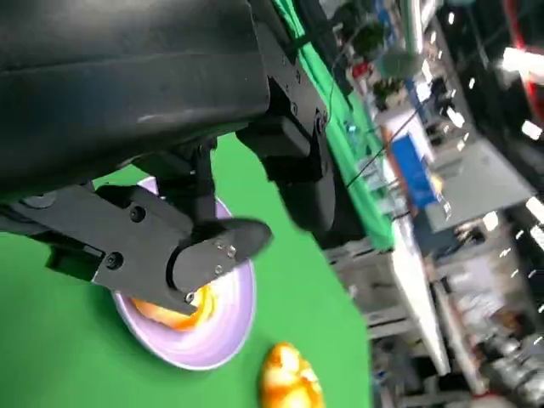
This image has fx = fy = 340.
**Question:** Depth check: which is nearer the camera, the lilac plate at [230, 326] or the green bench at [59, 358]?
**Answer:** The nearer to the camera, of the lilac plate at [230, 326] and the green bench at [59, 358], is the green bench.

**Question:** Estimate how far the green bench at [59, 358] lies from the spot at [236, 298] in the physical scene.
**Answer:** The estimated distance from the green bench at [59, 358] to the spot at [236, 298] is 20 centimetres.

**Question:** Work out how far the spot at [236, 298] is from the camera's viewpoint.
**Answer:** Measured from the camera, the spot at [236, 298] is 40 centimetres away.

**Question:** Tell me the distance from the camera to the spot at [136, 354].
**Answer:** In camera coordinates, the spot at [136, 354] has a depth of 27 centimetres.

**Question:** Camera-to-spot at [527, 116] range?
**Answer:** From the lens, the spot at [527, 116] is about 438 centimetres away.

